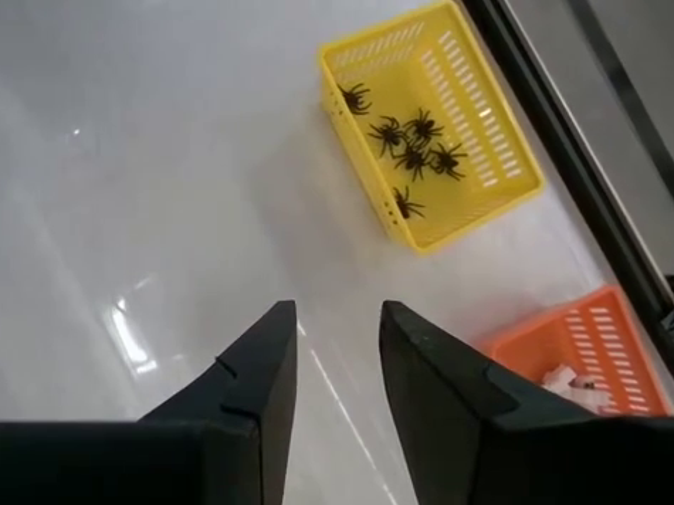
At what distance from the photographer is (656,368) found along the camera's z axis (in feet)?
1.333

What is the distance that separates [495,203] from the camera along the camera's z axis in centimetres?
33.9

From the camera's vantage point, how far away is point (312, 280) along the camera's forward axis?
0.341m

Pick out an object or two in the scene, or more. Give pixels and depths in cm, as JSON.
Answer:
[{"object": "yellow basket", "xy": [443, 118], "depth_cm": 37.5}, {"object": "orange basket", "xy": [578, 358], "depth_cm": 38.2}]

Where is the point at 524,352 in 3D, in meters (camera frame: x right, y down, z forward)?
(0.148, 0.079, 0.376)

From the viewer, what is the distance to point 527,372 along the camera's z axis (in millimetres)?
375

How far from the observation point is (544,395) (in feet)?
0.224

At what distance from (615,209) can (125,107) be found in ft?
1.308

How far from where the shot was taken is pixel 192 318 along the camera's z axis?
0.316 meters

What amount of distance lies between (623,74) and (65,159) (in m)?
1.782

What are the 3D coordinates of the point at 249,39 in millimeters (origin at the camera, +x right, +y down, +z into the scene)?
(-68, -163, 348)

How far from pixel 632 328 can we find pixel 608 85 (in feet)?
4.979

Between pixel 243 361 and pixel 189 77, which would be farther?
pixel 189 77

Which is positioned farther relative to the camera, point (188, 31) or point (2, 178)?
point (188, 31)

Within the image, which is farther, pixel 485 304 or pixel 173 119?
pixel 485 304

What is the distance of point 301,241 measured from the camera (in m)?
0.342

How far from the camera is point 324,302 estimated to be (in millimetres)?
342

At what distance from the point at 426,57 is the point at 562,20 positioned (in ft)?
4.828
